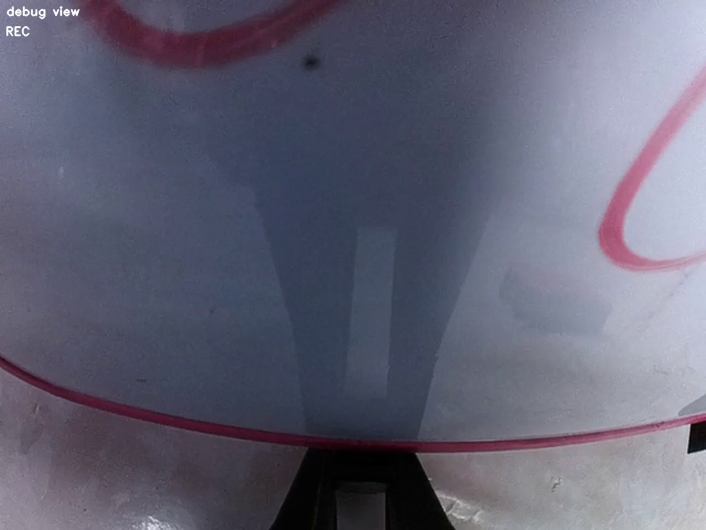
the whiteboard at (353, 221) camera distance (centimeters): 7.6
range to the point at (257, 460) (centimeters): 9.3
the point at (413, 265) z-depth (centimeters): 8.0
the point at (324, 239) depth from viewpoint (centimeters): 7.7
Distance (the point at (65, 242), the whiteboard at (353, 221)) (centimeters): 6.8
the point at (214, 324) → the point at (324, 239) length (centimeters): 3.1
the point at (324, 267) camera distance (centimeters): 7.9
